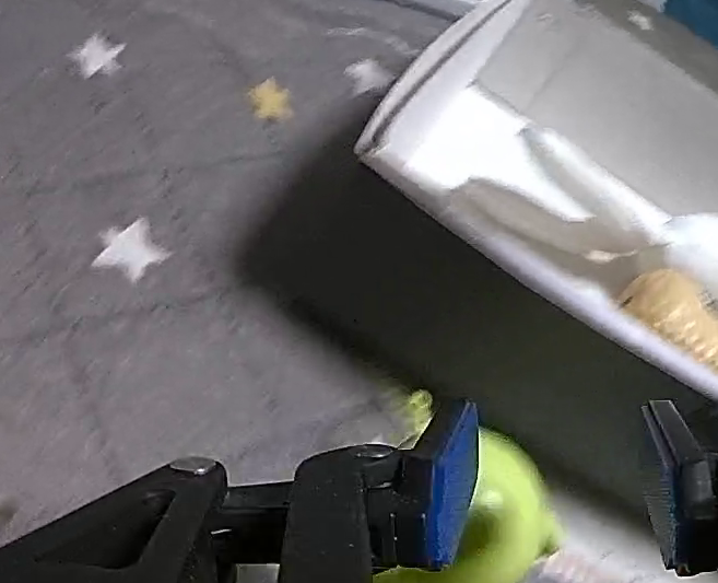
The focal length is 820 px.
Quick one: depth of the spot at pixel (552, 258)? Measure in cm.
About 32.9 cm.
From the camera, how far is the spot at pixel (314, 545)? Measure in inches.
That's 3.3 in.
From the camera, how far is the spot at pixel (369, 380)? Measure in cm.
I'd say 26.7 cm.
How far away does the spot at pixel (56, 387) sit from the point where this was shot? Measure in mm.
Looks like 223 mm.
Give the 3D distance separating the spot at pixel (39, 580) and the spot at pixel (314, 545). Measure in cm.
Estimated: 3.0 cm.
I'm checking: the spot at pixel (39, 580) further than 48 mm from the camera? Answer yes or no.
yes
